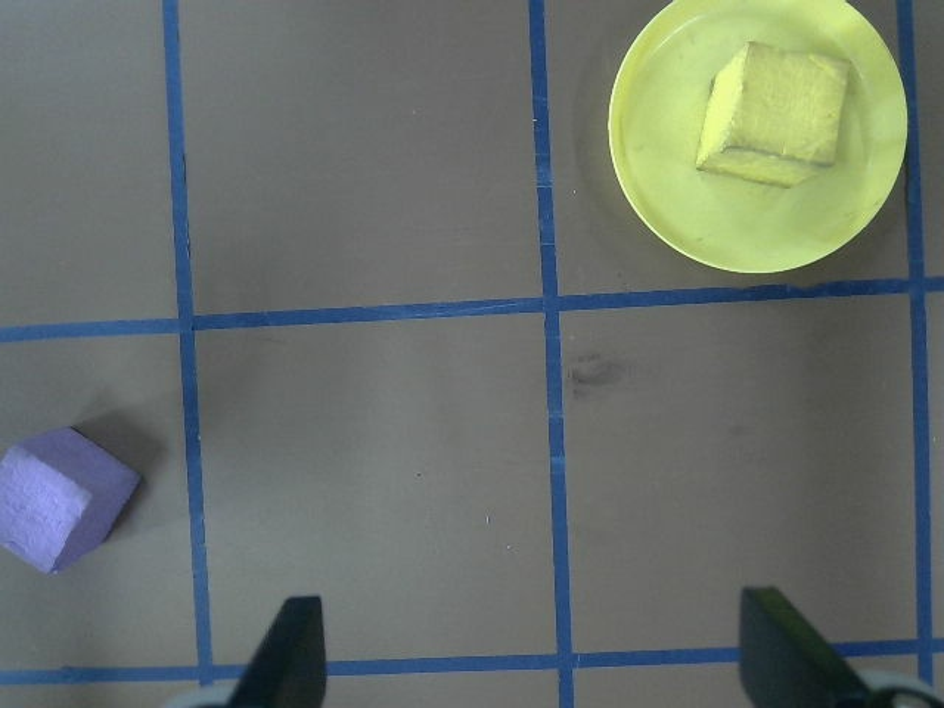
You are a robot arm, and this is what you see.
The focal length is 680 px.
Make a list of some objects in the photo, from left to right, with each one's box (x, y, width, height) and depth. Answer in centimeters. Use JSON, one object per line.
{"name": "purple block", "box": [0, 428, 140, 144], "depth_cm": 40.2}
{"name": "yellow plate", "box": [609, 0, 298, 273], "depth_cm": 43.3}
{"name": "yellow block", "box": [696, 41, 154, 146], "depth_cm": 37.7}

